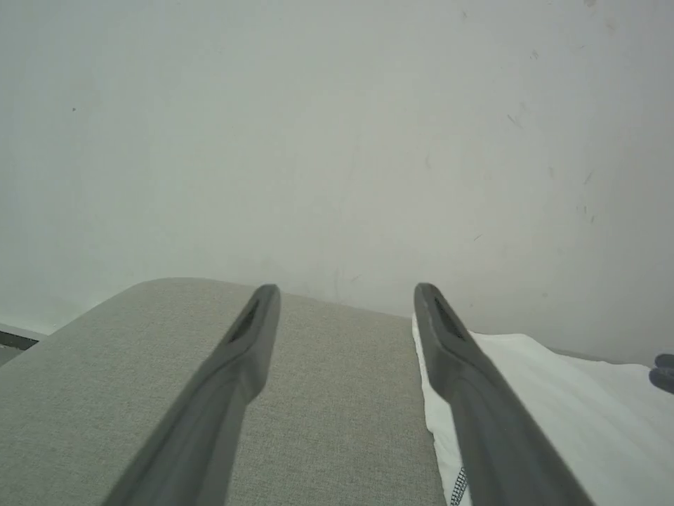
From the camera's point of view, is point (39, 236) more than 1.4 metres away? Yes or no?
no
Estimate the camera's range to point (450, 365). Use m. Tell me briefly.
Looks like 0.075 metres.
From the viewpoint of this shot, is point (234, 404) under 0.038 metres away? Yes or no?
no
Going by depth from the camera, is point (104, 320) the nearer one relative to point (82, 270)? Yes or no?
yes
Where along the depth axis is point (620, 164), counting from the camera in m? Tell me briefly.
Maybe 0.519 metres.
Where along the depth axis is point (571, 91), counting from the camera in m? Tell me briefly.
Approximately 0.497 metres.
